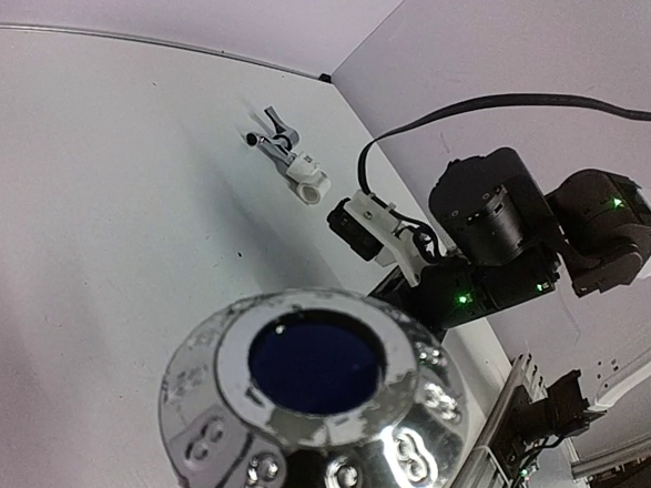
Point (x=370, y=164) is at a depth of 68 centimetres.
The distance between the camera and point (x=533, y=296) comes out to 25 centimetres.
In this image, the depth of point (x=63, y=91) is roughly 31 centimetres.
The distance between the lens and point (x=294, y=252) is 42 centimetres.
From the lens, point (x=21, y=440) is about 16 centimetres away.
Point (x=97, y=220) is at a depth of 28 centimetres.
Point (x=404, y=288) is at a depth of 30 centimetres.
Measured point to point, point (x=533, y=296) and point (x=294, y=252) are 25 centimetres apart.
